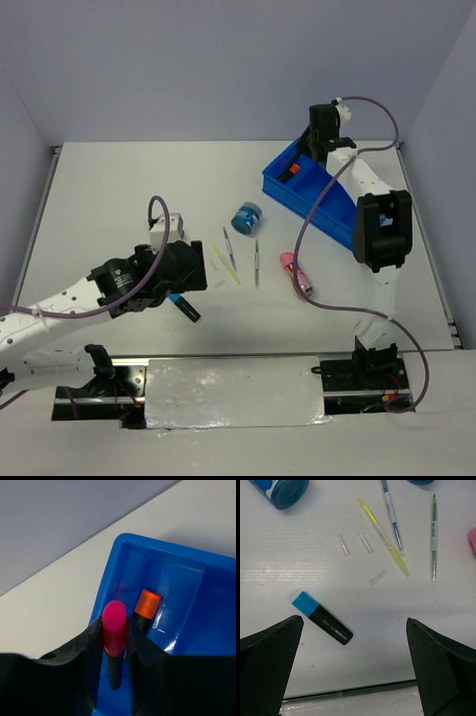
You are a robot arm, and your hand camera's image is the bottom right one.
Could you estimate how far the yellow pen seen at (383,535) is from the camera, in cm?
30.9 centimeters
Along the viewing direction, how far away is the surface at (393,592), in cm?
32.0 centimeters
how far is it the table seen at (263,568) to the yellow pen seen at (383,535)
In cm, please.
19.1 centimeters
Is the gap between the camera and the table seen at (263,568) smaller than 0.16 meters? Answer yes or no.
no
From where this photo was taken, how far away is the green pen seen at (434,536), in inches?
12.7 inches
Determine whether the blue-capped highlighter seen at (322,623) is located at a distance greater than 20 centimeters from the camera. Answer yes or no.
yes
